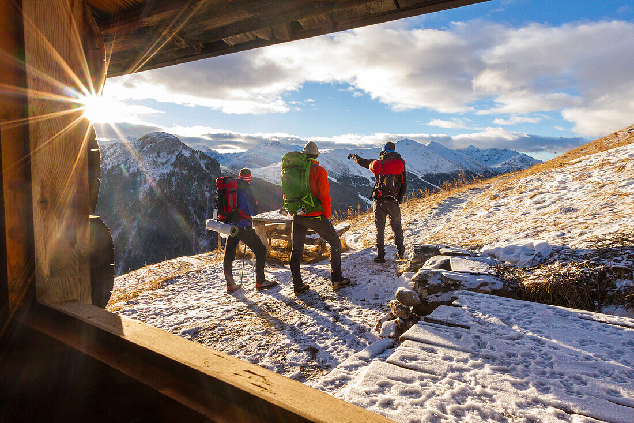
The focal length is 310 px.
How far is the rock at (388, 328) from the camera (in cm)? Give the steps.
Edges: (392, 319), (392, 339)
Actual size ≈ 23.3 cm
Apparent size = 339 − 319 = 20 px
Distance = focal length × actual size / apparent size = 310 × 23.3 / 20 = 361.1 cm
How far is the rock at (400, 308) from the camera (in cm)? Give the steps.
Edges: (388, 303), (411, 314)
Actual size ≈ 29.7 cm
Apparent size = √((411 − 388)² + (314 − 303)²) = 25 px
Distance = focal length × actual size / apparent size = 310 × 29.7 / 25 = 368.3 cm
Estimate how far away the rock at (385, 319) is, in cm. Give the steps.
Edges: (374, 330), (392, 313)
Actual size ≈ 30.7 cm
Apparent size = √((392 − 374)² + (330 − 313)²) = 25 px
Distance = focal length × actual size / apparent size = 310 × 30.7 / 25 = 380.7 cm
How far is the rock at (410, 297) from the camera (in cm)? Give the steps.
Edges: (395, 294), (421, 302)
Actual size ≈ 32.7 cm
Apparent size = √((421 − 395)² + (302 − 294)²) = 27 px
Distance = focal length × actual size / apparent size = 310 × 32.7 / 27 = 375.4 cm
